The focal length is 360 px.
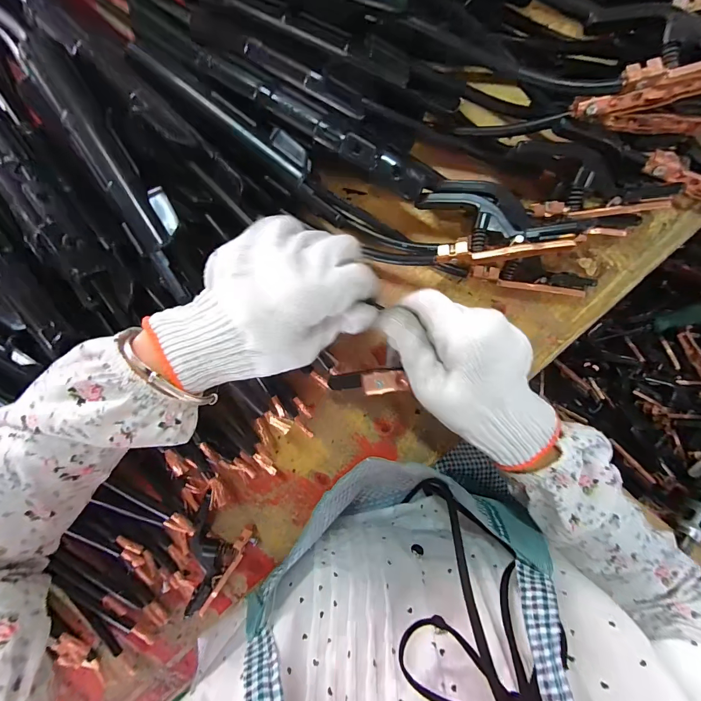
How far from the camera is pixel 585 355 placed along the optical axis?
1.699 feet

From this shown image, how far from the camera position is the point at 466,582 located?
0.201 metres

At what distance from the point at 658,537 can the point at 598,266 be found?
213mm

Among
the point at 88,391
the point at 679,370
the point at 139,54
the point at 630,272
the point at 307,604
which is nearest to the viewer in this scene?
the point at 88,391

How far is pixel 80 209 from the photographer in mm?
262

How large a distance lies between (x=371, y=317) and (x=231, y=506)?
23.8 centimetres

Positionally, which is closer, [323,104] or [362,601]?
[362,601]

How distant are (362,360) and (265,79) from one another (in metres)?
0.236

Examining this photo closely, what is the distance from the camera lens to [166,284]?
9.69 inches

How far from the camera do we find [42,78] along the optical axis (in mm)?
237

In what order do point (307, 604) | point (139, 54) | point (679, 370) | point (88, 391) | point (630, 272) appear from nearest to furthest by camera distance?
point (88, 391)
point (307, 604)
point (139, 54)
point (630, 272)
point (679, 370)

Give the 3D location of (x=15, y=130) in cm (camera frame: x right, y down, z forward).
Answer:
(-23.5, -15.4, 25.3)

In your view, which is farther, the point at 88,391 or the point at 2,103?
the point at 2,103

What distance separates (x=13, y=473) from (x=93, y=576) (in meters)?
0.222

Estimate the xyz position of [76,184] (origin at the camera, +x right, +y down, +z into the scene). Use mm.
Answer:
(-206, -125, 271)

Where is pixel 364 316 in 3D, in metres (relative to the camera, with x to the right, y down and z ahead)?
(0.009, -0.022, 0.237)

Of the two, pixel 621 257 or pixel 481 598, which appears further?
pixel 621 257

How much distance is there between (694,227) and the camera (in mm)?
307

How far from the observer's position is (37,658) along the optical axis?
188mm

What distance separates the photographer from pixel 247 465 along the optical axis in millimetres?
340

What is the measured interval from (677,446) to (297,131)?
61.6 cm

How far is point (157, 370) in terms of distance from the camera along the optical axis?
0.675 feet

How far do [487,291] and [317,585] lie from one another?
0.264 m
